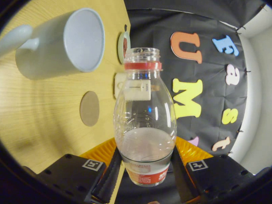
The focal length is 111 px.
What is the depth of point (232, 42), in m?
0.905
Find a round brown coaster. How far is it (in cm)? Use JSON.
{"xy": [89, 108], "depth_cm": 28.0}
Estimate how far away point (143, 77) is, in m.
0.090
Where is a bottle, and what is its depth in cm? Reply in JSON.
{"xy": [145, 116], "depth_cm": 8.7}
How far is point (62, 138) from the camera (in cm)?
16.1
